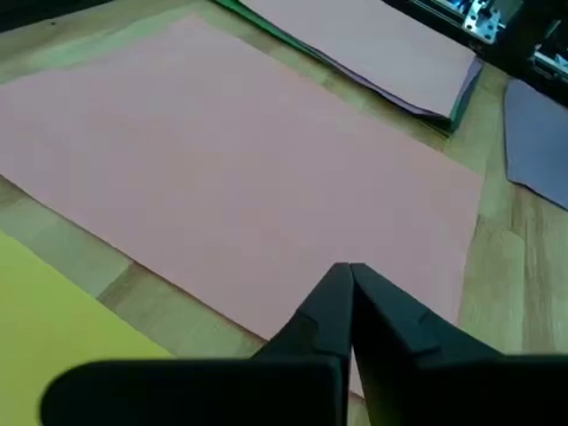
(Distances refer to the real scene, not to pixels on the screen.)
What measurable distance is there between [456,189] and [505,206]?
5.1cm

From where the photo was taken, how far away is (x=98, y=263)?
0.631 ft

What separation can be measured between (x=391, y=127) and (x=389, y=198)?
0.093 meters

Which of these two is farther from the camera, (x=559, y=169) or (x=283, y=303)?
(x=559, y=169)

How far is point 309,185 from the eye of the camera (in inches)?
10.43

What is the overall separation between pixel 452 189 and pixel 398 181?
53mm

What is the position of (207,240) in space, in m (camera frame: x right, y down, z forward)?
(-0.041, 0.015, 0.216)

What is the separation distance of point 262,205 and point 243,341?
0.087 metres

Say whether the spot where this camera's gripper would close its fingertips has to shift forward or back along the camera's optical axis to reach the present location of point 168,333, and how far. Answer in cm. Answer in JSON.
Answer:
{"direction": "forward", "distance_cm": 7.2}

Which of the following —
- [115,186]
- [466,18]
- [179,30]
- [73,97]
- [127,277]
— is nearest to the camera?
[127,277]

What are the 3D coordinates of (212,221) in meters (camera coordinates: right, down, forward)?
(-0.040, 0.005, 0.224)

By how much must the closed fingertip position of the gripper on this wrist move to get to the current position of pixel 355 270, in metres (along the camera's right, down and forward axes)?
(-0.002, -0.005, -0.008)

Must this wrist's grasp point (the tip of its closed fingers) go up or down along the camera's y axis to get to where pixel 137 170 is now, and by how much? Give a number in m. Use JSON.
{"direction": "up", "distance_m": 0.045}

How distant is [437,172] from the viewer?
31.7cm

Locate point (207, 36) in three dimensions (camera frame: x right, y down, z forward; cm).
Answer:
(-6.7, -15.6, 34.7)

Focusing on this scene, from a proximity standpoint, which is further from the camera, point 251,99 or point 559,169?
point 559,169

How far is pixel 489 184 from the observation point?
330 millimetres

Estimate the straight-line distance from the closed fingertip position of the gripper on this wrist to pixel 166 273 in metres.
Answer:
0.119

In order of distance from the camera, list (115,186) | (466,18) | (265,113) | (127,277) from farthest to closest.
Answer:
(466,18)
(265,113)
(115,186)
(127,277)

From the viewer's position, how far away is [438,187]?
0.304 m

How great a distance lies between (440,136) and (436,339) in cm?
33.2

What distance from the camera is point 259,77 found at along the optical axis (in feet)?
1.082

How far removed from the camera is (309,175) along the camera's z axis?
0.271 meters

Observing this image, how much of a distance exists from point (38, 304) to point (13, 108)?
0.130 meters

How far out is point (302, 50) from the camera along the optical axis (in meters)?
0.382

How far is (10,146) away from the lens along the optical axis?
8.71 inches

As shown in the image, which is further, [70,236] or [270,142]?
[270,142]
